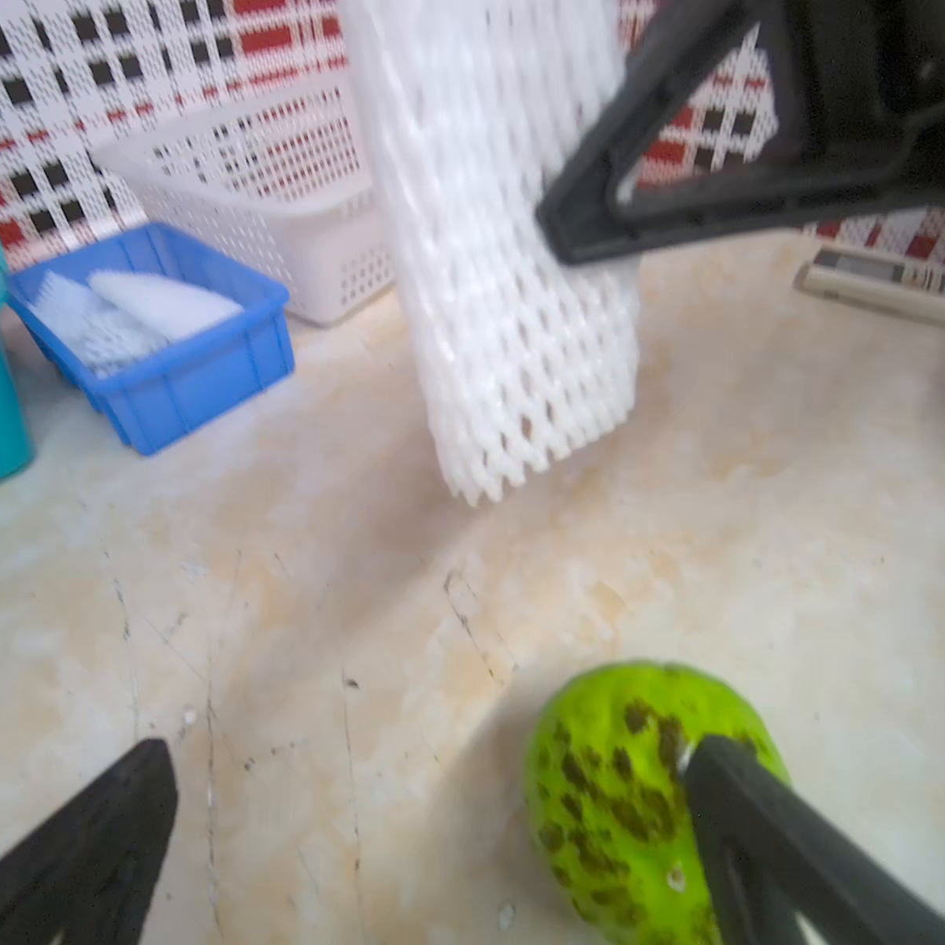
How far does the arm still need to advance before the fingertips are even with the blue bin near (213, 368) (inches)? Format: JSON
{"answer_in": 10.5}
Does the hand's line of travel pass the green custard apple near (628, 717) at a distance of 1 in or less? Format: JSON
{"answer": false}
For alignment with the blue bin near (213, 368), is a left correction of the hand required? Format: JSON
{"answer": true}
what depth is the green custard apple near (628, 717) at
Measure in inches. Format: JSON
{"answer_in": 5.6}
